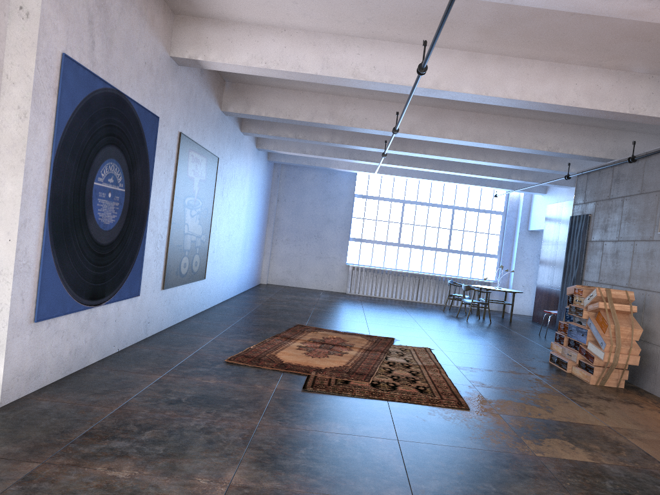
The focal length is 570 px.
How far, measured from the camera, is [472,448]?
4509mm

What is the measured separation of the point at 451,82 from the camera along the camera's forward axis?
6914 mm

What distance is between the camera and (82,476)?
323cm

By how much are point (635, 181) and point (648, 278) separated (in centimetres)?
160

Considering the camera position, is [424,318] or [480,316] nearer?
[424,318]

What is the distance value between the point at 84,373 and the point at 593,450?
458cm

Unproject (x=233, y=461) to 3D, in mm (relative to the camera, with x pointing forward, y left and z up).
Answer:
(3700, 781, -1304)

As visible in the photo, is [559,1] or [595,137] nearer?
[559,1]

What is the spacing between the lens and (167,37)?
6.69 m

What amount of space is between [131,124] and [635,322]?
670 centimetres

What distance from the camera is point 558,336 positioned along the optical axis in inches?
359

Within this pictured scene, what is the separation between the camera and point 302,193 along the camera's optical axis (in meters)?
17.1

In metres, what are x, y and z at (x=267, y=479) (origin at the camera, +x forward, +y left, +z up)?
(3.48, 0.53, -1.34)

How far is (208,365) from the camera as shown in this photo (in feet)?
20.3

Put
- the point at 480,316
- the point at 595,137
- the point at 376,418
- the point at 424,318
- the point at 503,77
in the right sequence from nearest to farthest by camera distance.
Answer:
1. the point at 376,418
2. the point at 503,77
3. the point at 595,137
4. the point at 424,318
5. the point at 480,316

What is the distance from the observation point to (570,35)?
6.09 m

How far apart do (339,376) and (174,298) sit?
10.5 ft

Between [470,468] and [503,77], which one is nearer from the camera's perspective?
[470,468]

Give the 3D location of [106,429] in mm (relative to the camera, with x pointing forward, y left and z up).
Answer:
(3982, 1731, -1183)

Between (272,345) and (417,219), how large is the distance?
1041 cm

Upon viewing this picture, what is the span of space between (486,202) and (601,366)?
1017cm

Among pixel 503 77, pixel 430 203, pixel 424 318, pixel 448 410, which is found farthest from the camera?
pixel 430 203

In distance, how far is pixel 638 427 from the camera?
225 inches
